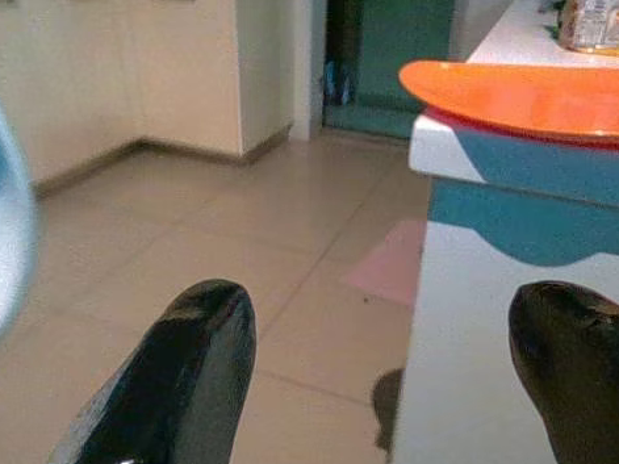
I'd like the distance from the camera to pixel (392, 462). Answer: 53 cm
Tell me how far into the scene pixel (95, 406) sits, measured from the camera. Answer: 6 cm
the depth at pixel (4, 313)? Answer: 19 cm
Please compute the straight-line distance between pixel (95, 406) and pixel (392, 462). Answer: 52 cm
How far is pixel (4, 313) from pixel (117, 379)? Answer: 15 cm
From the camera's point of view, which is nearer: pixel (117, 379) or pixel (590, 270)? Answer: pixel (117, 379)
